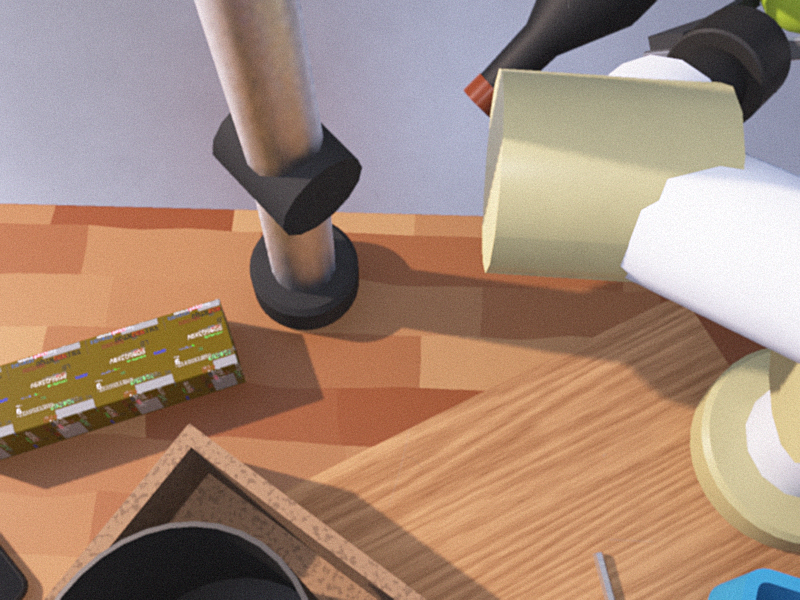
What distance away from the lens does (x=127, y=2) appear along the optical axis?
5.166 ft

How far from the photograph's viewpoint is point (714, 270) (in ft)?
1.544

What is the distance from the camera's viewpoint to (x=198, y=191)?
1456 millimetres

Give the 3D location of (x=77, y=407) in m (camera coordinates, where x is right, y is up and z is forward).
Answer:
(-0.210, -0.070, 0.674)

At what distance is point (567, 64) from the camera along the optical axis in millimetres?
1549

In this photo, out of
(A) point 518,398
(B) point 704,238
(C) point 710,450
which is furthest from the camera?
(A) point 518,398

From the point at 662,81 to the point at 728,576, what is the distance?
1.149 feet

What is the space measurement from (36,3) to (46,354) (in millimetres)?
1058

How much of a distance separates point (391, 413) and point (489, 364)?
79 millimetres

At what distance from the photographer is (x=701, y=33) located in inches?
23.63

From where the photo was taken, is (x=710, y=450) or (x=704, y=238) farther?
(x=710, y=450)

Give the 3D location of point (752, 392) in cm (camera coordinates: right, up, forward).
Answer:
(23.7, -6.2, 69.4)

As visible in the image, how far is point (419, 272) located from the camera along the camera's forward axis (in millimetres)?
762

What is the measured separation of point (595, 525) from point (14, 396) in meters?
0.393

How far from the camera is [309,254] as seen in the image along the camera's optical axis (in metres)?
0.661

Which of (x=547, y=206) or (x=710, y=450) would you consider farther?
(x=710, y=450)

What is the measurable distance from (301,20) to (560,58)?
114.9 centimetres

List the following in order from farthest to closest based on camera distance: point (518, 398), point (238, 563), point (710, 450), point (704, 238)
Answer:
point (518, 398)
point (710, 450)
point (238, 563)
point (704, 238)

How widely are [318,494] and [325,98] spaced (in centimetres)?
92.7

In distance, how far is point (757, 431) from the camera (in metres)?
0.663

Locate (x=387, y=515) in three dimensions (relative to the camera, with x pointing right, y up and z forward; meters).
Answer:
(-0.008, -0.144, 0.693)

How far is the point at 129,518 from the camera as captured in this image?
0.614 m

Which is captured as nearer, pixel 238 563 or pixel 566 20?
pixel 238 563
